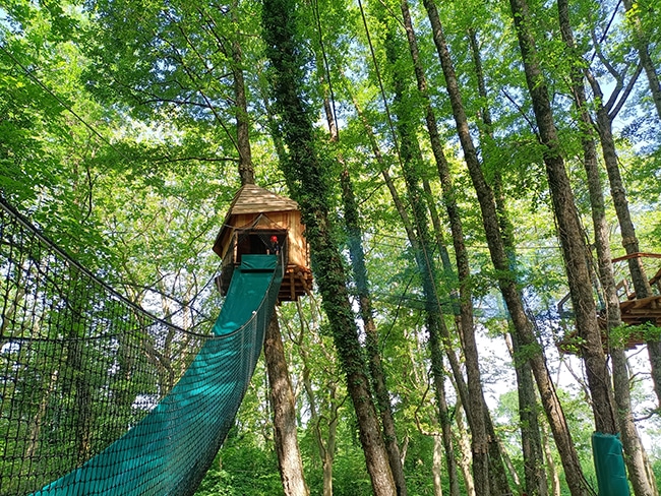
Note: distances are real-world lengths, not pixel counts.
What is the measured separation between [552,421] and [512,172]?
2.26 metres

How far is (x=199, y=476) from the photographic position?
227 centimetres

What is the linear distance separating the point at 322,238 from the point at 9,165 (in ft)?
10.4

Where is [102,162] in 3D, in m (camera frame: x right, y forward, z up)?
(-2.83, 5.20, 1.06)

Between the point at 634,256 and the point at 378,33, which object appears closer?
the point at 634,256

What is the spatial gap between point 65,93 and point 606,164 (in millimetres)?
7893

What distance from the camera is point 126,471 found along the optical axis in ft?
5.73

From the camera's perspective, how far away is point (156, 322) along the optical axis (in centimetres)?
188

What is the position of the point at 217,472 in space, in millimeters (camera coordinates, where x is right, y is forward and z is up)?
(-2401, 8898, -4748)

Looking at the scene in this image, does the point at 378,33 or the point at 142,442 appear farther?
the point at 378,33

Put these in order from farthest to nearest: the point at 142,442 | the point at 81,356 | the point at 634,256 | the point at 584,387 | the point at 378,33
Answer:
1. the point at 584,387
2. the point at 378,33
3. the point at 634,256
4. the point at 142,442
5. the point at 81,356

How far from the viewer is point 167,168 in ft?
18.7

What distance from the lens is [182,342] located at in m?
2.61

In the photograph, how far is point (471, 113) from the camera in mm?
5082

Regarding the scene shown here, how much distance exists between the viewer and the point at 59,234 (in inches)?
171

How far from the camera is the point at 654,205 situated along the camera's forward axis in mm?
10227

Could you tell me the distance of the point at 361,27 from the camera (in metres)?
6.78

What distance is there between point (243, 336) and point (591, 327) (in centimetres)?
244

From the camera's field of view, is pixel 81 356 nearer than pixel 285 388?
Yes

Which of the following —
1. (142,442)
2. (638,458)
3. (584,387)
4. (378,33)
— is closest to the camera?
(142,442)

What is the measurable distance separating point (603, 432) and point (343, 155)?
165 inches

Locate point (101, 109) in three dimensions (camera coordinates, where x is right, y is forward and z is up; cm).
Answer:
(-425, 779, 257)

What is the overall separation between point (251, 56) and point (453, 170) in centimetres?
378
